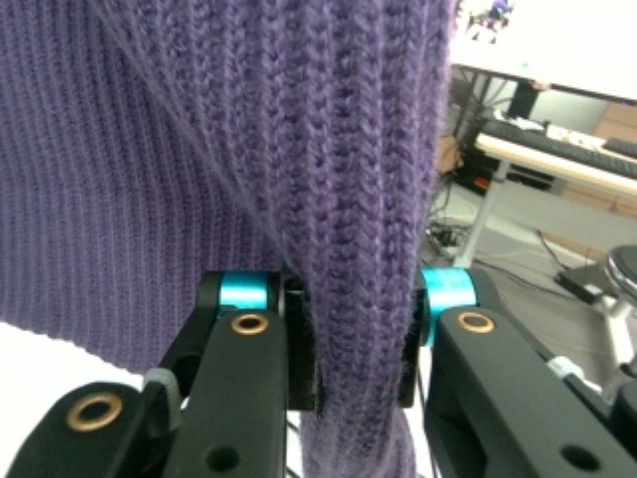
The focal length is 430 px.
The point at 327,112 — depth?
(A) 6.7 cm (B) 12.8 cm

(A) 6.7 cm

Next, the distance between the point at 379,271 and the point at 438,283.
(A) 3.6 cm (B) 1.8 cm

(B) 1.8 cm

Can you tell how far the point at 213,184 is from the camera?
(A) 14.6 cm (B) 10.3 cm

(B) 10.3 cm

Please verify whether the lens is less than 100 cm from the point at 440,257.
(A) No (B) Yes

(A) No

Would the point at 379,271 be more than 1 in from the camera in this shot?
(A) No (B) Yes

(B) Yes

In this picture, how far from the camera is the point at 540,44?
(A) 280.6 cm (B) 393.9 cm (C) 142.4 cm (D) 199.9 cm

(C) 142.4 cm

